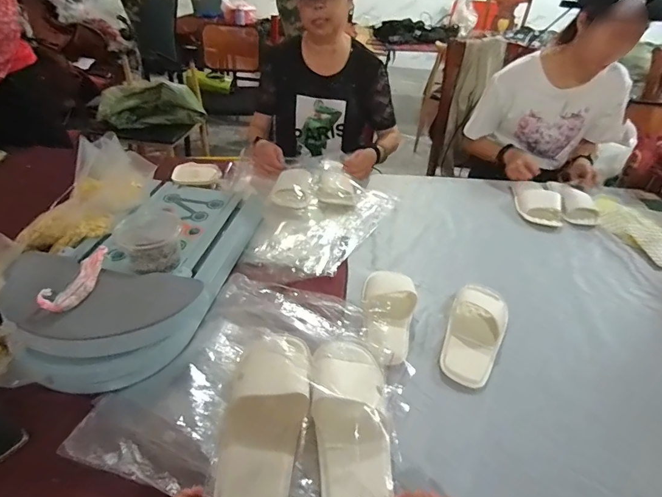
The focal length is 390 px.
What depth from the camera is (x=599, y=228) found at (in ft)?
3.201

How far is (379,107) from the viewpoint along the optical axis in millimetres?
1234

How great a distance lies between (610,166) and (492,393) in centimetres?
112.7

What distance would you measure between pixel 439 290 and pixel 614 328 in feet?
1.084

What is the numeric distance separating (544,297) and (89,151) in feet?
3.336

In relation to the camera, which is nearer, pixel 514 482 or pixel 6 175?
pixel 514 482

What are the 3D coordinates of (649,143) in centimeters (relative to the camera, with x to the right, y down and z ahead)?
(110.2, -36.4, 140.2)

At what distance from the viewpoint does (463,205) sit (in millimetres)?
1037

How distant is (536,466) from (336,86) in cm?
107.2

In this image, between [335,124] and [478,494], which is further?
[335,124]

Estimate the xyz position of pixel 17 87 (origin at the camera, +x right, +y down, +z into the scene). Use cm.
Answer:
(-94.5, -48.7, 113.8)

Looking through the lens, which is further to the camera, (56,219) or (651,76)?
(651,76)

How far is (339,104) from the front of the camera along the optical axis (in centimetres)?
120.5

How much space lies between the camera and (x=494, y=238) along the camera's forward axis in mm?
972

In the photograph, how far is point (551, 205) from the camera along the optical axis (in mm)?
1013

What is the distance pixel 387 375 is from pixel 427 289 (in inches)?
9.54

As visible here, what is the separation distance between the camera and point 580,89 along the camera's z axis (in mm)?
1123

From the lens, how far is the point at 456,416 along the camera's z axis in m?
0.582

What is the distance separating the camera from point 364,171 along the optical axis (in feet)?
3.630

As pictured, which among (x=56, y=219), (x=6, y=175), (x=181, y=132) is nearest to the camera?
(x=56, y=219)

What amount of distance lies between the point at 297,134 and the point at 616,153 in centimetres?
105.0

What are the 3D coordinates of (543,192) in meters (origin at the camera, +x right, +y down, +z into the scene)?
(0.559, -0.148, 1.055)

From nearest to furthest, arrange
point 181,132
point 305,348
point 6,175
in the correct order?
point 305,348 → point 6,175 → point 181,132
